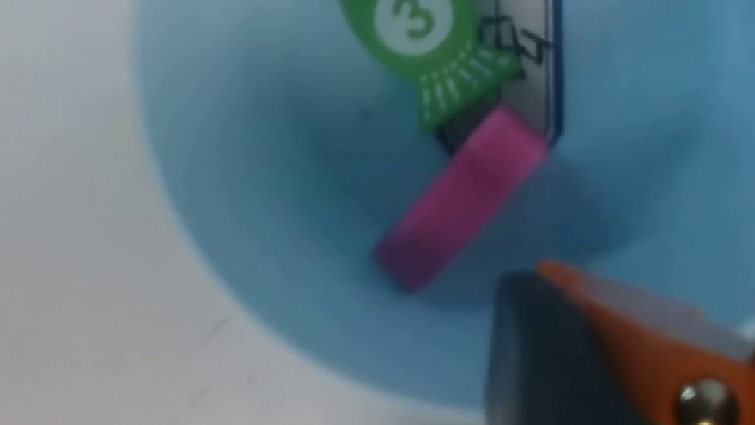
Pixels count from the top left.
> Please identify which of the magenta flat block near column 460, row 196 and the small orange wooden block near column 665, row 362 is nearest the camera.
The small orange wooden block
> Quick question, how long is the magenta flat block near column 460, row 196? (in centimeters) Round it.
Roughly 4 centimeters
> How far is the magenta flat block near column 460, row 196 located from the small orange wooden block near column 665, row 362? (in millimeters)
Roughly 87 millimeters
